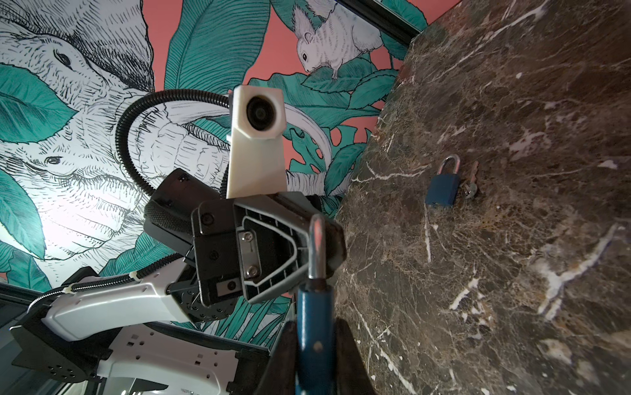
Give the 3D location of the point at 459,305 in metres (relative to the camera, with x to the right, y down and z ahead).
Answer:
(0.141, 0.090, 0.212)

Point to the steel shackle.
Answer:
[316, 246]

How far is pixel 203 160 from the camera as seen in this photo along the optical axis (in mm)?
596

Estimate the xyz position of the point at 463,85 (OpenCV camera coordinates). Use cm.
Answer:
(21.3, -15.7, 31.2)

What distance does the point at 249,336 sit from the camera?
0.76m

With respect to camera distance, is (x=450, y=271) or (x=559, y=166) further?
(x=450, y=271)

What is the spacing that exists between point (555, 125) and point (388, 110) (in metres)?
0.37

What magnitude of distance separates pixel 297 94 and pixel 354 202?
12.09 inches

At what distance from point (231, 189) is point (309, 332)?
114mm

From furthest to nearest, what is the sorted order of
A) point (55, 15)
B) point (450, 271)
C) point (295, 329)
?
point (55, 15)
point (450, 271)
point (295, 329)

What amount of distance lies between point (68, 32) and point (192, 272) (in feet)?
2.09

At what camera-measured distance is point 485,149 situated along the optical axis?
0.25 m

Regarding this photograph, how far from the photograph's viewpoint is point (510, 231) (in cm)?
19.4

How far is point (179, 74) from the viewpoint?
0.54 m

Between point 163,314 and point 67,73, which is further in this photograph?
point 67,73

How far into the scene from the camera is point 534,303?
161 mm

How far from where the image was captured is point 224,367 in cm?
38.0

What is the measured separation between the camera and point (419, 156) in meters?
0.35
